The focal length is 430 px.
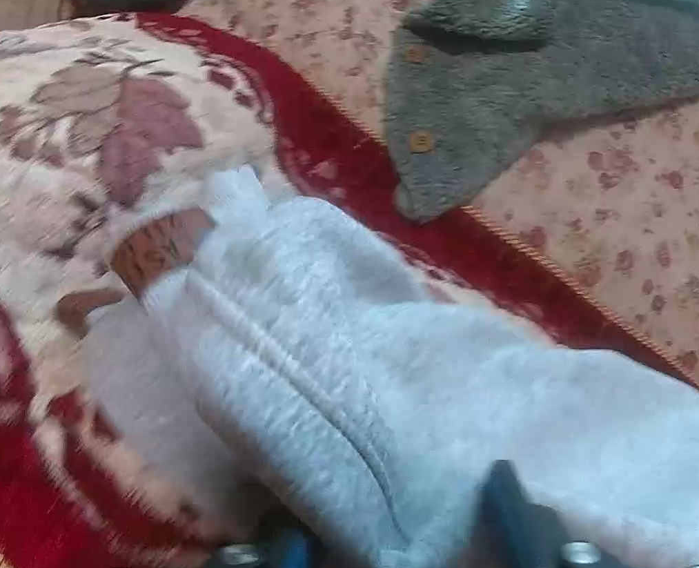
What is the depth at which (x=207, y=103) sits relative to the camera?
0.35m

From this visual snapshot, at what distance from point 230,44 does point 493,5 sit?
31.1cm

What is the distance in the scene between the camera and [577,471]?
0.357ft

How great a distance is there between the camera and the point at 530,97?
40.0cm

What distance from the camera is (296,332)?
0.372ft

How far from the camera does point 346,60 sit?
486 millimetres

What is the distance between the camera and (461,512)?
99 mm

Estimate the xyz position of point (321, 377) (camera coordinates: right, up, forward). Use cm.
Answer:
(-0.7, -2.4, 10.8)

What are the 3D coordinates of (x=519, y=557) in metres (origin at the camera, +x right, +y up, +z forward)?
(0.033, -0.054, 0.066)

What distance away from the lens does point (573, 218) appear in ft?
1.43

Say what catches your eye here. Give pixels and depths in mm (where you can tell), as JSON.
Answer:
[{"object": "grey fuzzy buttoned garment", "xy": [538, 63], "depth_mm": 409}, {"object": "tan label", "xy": [159, 249]}, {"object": "pale grey fleece pants", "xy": [414, 380]}]

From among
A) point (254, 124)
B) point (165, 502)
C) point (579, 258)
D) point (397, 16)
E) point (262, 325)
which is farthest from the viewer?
point (397, 16)

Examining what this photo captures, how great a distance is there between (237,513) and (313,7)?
59.7 centimetres

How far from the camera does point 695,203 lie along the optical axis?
406 millimetres

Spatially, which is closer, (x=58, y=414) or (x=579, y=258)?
(x=58, y=414)

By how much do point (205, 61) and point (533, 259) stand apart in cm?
41.6

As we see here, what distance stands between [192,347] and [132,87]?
0.29 meters

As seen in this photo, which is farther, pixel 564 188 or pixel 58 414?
pixel 564 188
